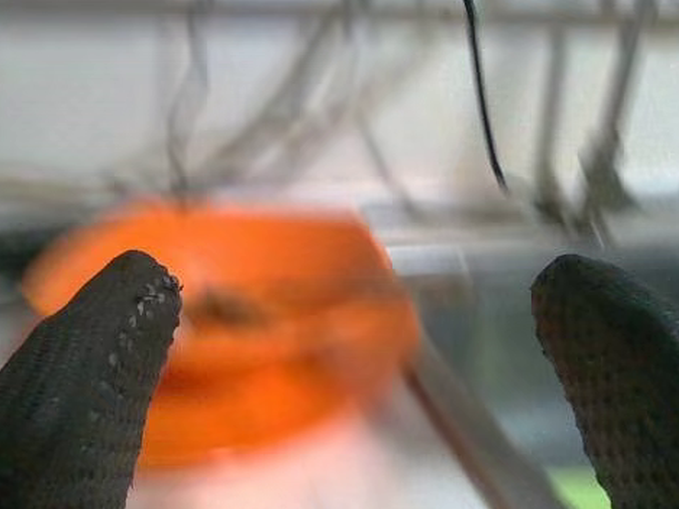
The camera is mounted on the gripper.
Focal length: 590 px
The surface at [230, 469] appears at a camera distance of 262 millimeters.
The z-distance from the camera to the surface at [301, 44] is 487 millimeters.
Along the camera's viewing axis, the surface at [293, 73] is 493 millimeters out.
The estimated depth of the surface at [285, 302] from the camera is 366 millimeters.
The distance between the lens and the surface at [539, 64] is 558 millimeters.
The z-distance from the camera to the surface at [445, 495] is 258 millimeters.
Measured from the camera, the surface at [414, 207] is 567 millimeters away.
